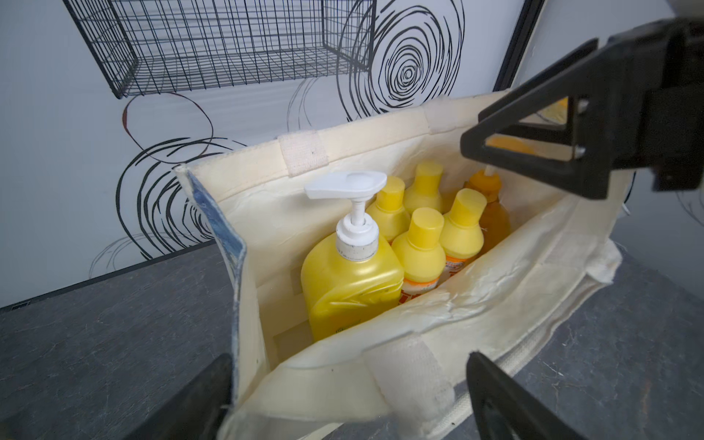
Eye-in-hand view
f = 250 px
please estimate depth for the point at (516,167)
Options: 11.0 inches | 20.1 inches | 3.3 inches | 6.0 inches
6.0 inches

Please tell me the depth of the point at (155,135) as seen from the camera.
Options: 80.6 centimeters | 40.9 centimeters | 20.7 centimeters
40.9 centimeters

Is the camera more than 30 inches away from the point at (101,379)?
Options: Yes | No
No

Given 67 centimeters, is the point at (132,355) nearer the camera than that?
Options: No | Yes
Yes

